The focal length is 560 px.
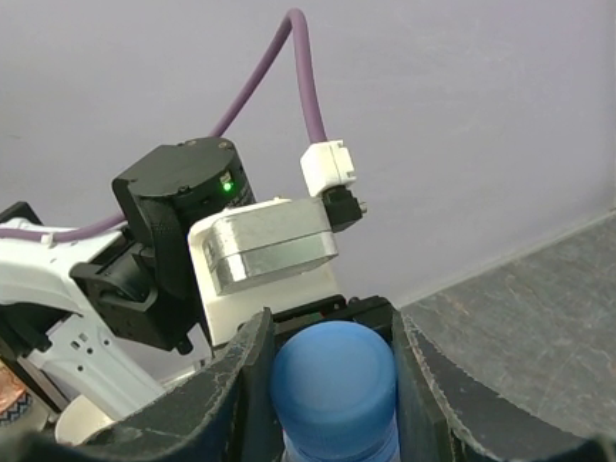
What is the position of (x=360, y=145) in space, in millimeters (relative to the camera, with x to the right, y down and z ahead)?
(77, -123, 809)

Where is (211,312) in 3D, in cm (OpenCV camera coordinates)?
(-3.8, 3.3, 22.5)

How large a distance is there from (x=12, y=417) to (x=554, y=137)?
3.155 ft

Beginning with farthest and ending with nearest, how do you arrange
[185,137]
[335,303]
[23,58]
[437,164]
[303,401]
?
[437,164], [185,137], [23,58], [335,303], [303,401]

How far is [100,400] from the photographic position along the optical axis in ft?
1.80

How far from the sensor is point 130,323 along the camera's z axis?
1.114ft

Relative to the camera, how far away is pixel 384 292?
37.32 inches

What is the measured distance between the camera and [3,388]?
0.91m

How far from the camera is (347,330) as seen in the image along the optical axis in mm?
135

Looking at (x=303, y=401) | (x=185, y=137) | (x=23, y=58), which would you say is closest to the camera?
(x=303, y=401)

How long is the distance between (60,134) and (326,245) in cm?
61.0

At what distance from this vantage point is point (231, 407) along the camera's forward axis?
9.1cm

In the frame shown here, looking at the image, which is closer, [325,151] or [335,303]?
[325,151]

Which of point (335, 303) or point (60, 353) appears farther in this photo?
point (60, 353)

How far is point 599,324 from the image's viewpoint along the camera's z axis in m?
0.73

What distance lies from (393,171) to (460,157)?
110 mm

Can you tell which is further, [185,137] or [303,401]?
[185,137]

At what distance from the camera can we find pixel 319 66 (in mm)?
741

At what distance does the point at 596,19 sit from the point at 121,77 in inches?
26.32

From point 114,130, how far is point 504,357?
1.940 feet

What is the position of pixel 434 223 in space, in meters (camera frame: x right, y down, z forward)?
(0.208, -0.011, 0.904)

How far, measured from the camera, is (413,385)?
100mm

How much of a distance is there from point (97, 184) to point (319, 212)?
61.7cm
